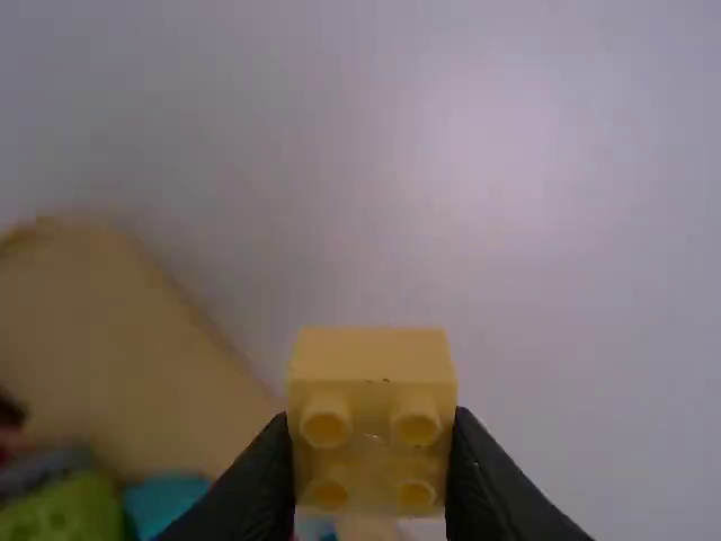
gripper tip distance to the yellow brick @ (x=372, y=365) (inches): 0.8
